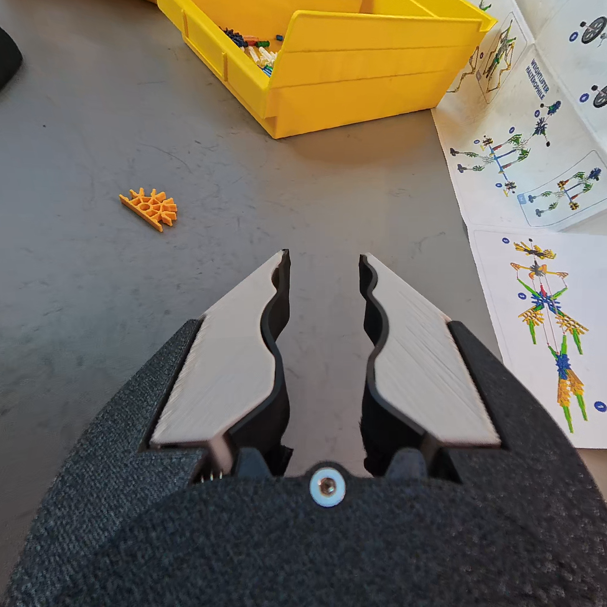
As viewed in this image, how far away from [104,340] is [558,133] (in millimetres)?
410

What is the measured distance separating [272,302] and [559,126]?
1.153 feet

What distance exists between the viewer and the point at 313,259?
0.227 metres

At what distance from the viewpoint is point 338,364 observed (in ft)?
0.622

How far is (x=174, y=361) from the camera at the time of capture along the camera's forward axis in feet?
0.277

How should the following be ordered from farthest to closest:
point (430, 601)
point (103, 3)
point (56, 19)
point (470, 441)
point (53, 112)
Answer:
1. point (103, 3)
2. point (56, 19)
3. point (53, 112)
4. point (470, 441)
5. point (430, 601)

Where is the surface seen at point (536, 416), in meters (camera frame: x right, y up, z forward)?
(0.051, -0.025, 0.065)

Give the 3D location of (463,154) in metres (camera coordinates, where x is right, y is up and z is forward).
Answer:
(0.191, 0.178, 0.344)

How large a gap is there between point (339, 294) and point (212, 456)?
16.1cm

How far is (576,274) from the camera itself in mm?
243

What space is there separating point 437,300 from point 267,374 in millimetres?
189

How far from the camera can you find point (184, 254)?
0.208 m

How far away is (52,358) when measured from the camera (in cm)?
16.4

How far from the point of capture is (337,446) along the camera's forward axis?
0.548 ft

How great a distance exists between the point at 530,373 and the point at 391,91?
0.305 meters

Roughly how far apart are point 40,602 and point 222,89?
376 millimetres

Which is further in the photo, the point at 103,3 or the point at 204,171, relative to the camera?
the point at 103,3

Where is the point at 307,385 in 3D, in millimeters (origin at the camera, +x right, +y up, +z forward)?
(3, -47, 180)

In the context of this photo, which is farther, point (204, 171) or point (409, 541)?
point (204, 171)

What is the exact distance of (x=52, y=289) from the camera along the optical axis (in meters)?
0.181

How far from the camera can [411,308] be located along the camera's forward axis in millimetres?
98

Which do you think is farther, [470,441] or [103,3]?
[103,3]

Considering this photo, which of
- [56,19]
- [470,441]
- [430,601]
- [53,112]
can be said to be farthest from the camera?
[56,19]
